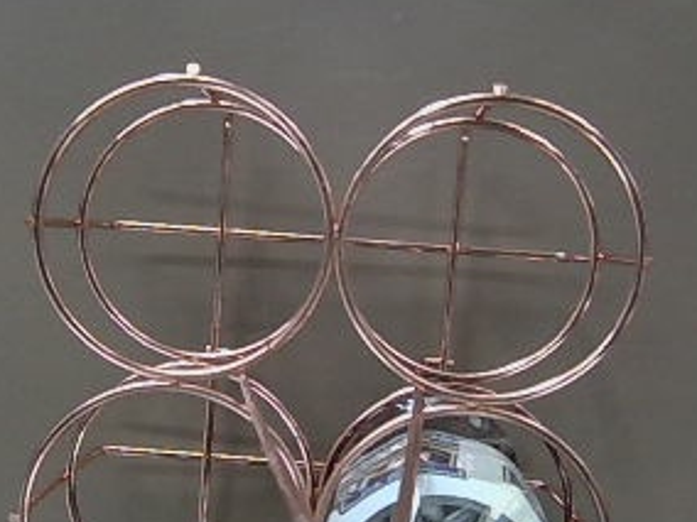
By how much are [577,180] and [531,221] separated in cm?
2.3

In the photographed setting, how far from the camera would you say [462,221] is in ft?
1.474

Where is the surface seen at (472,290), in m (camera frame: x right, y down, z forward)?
(0.048, 0.012, 0.448)

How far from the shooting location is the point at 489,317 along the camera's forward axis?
44.7 cm

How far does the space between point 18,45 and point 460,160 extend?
0.593 feet

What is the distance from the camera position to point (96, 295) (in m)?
0.447

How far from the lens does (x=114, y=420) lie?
1.471 ft

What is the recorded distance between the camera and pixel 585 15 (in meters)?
0.452

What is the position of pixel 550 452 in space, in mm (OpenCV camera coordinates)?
(77, 73, 440)

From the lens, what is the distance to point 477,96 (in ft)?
1.458

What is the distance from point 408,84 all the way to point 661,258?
0.385 feet

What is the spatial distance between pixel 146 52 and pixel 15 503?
18.8cm

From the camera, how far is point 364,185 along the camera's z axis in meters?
0.448

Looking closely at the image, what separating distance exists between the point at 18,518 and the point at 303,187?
0.575ft

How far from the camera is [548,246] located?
0.448 metres

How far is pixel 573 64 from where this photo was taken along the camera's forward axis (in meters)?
0.451

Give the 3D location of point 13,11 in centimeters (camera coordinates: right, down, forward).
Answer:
(-13.4, -10.0, 45.7)

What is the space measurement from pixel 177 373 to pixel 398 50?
0.498 ft
